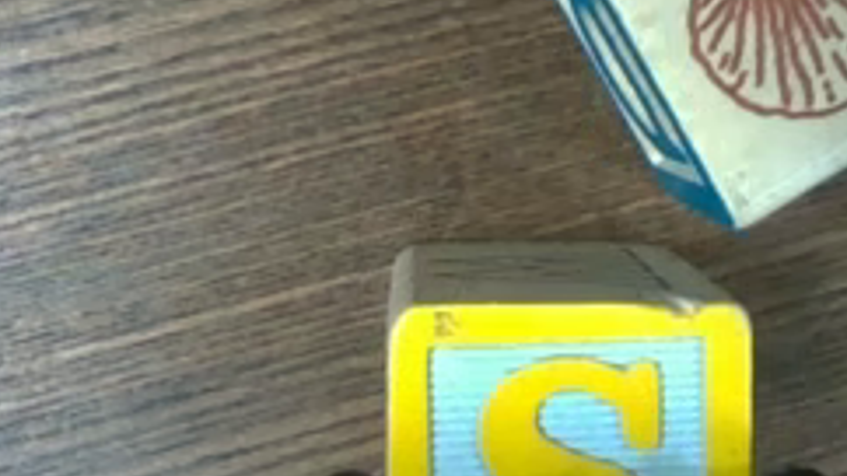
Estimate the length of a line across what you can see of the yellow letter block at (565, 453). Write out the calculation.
True span ≈ 2.9 cm
Endpoints: (390, 453), (747, 453)
Span in the image = 747 − 390 = 357 px
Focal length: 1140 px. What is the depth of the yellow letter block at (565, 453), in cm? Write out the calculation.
Distance = focal length × true span ÷ span in the image = 1140 × 2.9 ÷ 357 = 9.3 cm
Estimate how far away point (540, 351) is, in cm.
8.9
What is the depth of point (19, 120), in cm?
11.4
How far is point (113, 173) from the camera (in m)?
0.115
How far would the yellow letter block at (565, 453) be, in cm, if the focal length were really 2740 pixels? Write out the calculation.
Distance = focal length × true span ÷ span in the image = 2740 × 2.9 ÷ 357 = 22.3 cm
